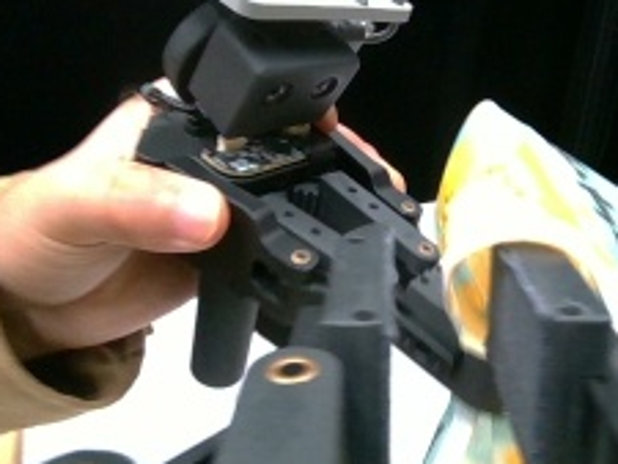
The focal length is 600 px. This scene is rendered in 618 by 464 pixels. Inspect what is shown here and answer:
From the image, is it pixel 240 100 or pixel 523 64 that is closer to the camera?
pixel 240 100

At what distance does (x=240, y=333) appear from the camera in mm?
238

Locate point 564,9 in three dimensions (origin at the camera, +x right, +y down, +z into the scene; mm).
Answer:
(619, -542, 1375)

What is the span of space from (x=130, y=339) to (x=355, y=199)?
0.13m

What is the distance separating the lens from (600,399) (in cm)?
6.7

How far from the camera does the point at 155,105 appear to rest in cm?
21.1

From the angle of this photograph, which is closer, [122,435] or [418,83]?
[122,435]

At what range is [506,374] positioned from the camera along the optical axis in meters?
0.09

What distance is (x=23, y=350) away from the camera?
0.25 meters

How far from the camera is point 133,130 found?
0.22m

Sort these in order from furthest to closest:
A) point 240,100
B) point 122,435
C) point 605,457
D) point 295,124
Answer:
point 122,435 > point 295,124 > point 240,100 > point 605,457

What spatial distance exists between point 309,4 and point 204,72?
0.04 metres

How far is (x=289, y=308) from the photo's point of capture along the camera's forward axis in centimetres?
17.0

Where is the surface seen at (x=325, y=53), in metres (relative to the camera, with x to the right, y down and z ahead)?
(0.005, -0.051, 0.170)

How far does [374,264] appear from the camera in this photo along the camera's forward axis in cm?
9.2

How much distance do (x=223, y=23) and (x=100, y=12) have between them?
1.05 meters

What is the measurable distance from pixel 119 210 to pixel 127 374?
12.0 cm

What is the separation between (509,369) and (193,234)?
102mm

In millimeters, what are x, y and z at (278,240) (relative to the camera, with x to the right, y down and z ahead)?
(-8, 2, 167)

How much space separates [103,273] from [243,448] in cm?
16.9

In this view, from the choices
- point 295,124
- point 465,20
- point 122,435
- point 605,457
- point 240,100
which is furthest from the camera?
point 465,20

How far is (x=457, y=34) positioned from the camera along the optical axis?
1.35 meters

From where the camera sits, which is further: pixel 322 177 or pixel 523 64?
pixel 523 64
